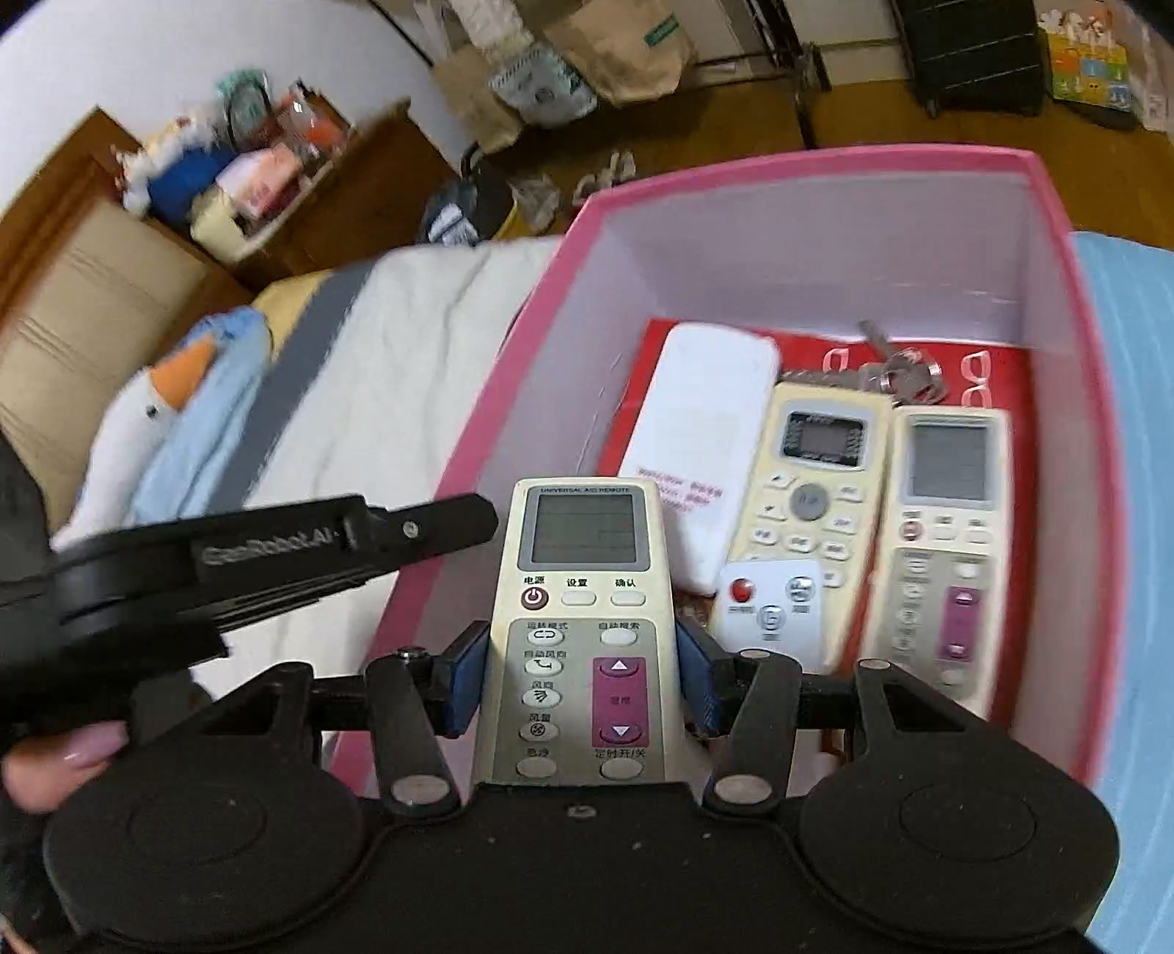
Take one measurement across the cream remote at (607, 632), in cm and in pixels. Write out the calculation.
True size ≈ 4.2 cm
Edge pixels: (490, 632), (675, 632)
Size in pixels = 675 − 490 = 185 px
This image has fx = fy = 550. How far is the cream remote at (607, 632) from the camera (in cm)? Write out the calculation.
Distance from the camera = focal length × true size / size in pixels = 550 × 4.2 / 185 = 12.5 cm
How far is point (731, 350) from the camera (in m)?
0.241
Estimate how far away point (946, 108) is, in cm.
80.3
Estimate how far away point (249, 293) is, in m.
0.856
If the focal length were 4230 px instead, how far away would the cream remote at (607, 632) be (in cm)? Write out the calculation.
Distance from the camera = focal length × true size / size in pixels = 4230 × 4.2 / 185 = 96.0 cm
